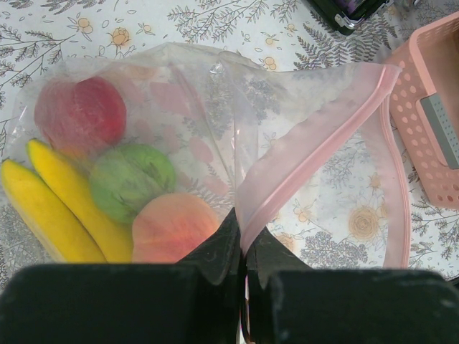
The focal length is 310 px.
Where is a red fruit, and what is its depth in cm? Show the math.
Location: (79, 110)
Edge pixels: (35, 122), (126, 112)
Size in pixels = √((126 - 35)² + (122 - 112)²) = 92 px
Actual size ≈ 7.9 cm
Depth = focal length × actual size / size in pixels = 310 × 7.9 / 92 = 26.6 cm
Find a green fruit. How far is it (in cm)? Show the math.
Location: (133, 179)
Edge pixels: (97, 204), (162, 153)
Size in pixels = √((162 - 97)² + (204 - 153)²) = 83 px
Actual size ≈ 7.0 cm
Depth = focal length × actual size / size in pixels = 310 × 7.0 / 83 = 26.1 cm
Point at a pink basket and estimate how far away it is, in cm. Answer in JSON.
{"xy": [438, 143], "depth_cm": 32.3}
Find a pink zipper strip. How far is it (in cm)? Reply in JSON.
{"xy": [316, 140], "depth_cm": 11.0}
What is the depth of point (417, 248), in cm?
38.6
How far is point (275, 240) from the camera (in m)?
0.101
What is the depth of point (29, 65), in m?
0.308
